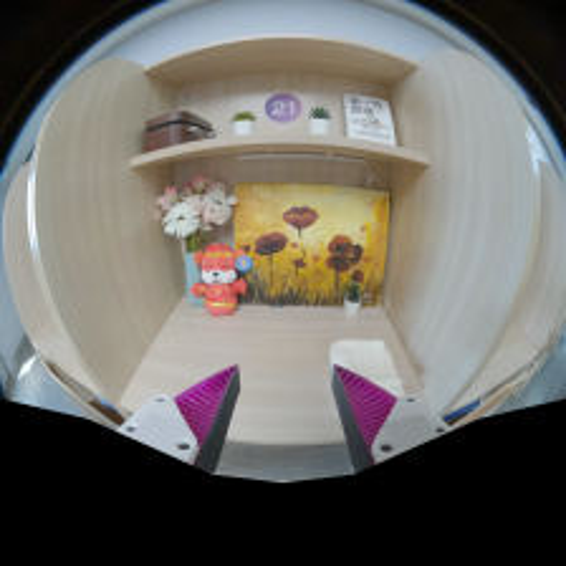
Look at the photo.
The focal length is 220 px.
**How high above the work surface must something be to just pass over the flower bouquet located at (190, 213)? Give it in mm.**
Measured up from the work surface, the highest point of the flower bouquet located at (190, 213) is at 410mm.

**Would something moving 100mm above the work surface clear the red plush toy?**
nope

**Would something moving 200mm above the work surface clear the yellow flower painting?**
nope

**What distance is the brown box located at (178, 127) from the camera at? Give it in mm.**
The brown box located at (178, 127) lies at roughly 373mm from the camera.

